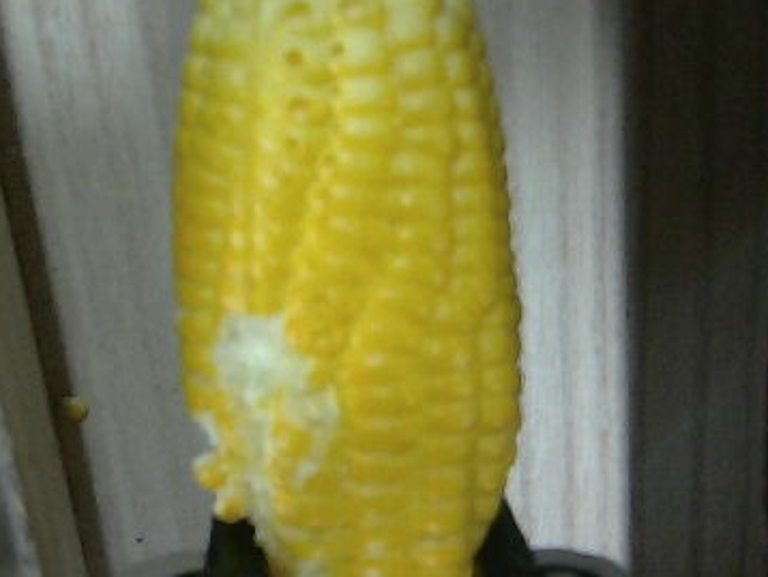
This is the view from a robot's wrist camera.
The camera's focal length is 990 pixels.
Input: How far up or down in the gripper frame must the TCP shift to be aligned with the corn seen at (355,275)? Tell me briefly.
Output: Looks like 0.048 meters up.
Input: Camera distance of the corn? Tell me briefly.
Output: Approximately 0.116 meters.
